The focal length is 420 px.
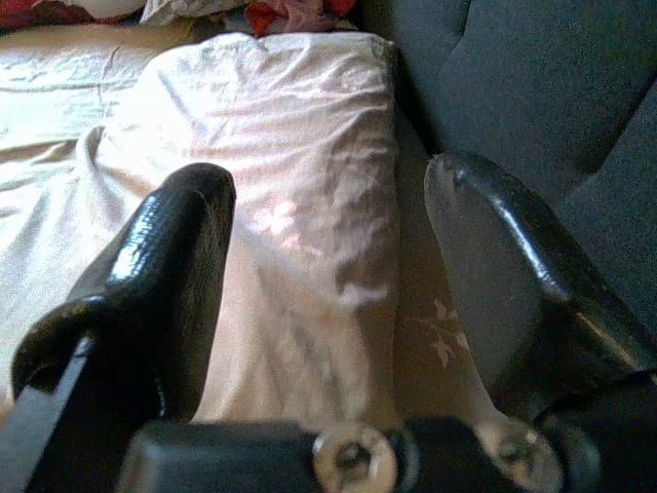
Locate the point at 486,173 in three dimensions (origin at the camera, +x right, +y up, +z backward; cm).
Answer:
(3.0, 1.3, -7.6)

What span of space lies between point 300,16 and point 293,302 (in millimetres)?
735

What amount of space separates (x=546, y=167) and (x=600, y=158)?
51 mm

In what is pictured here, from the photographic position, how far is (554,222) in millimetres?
65

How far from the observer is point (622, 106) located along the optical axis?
245 mm

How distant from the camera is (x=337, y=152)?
39.4 cm

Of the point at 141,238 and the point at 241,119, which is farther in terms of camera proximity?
the point at 241,119

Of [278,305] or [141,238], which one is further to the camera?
[278,305]

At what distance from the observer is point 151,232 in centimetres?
6.2

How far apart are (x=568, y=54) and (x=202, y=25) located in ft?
2.64

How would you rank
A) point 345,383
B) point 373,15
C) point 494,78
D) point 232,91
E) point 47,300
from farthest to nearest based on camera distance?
point 373,15, point 232,91, point 494,78, point 47,300, point 345,383

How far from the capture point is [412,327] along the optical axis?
401mm

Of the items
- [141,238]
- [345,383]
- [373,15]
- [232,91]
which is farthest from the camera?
[373,15]

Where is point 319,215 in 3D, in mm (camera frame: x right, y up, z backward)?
(-4, 22, -332)

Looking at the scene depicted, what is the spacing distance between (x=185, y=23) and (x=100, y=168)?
23.64 inches

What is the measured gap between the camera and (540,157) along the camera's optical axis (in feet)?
1.06

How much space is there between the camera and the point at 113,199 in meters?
0.38

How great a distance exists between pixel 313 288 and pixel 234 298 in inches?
2.07

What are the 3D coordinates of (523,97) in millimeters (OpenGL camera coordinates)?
(163, 120, -336)

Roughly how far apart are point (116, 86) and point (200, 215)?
82.7 cm

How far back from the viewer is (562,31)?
284 millimetres

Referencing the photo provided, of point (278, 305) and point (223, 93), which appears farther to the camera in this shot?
point (223, 93)

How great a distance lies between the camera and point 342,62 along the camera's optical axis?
523 mm
